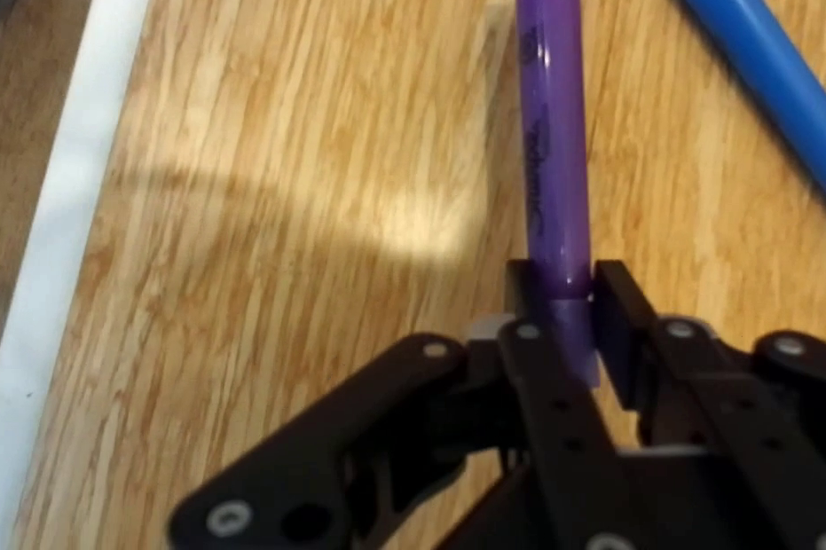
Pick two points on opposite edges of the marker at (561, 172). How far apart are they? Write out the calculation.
Actual size ≈ 1.6 cm
Edges: (525, 174), (586, 171)
Size in pixels = √((586 − 525)² + (174 − 171)²) = 61 px
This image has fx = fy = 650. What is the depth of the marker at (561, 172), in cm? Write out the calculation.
Depth = focal length × actual size ÷ size in pixels = 650 × 1.6 ÷ 61 = 17.0 cm
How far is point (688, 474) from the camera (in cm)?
9.1
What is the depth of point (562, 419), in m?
0.09
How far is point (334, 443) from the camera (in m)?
0.10
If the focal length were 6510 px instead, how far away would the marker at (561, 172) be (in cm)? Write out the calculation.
Depth = focal length × actual size ÷ size in pixels = 6510 × 1.6 ÷ 61 = 170.8 cm
